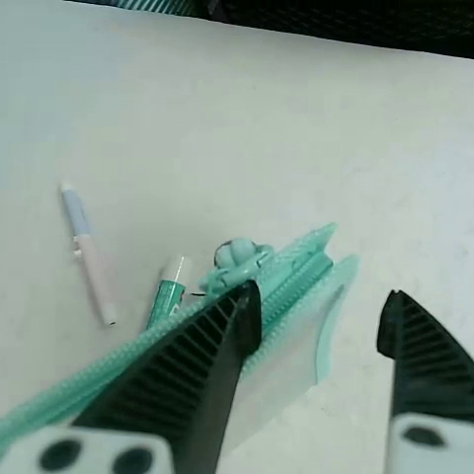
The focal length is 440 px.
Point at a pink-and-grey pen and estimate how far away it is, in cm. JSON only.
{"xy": [90, 251], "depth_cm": 29.7}
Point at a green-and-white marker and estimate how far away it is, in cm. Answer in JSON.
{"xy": [165, 302], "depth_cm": 27.7}
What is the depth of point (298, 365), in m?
0.27
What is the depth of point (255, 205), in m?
0.30
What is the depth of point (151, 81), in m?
0.32
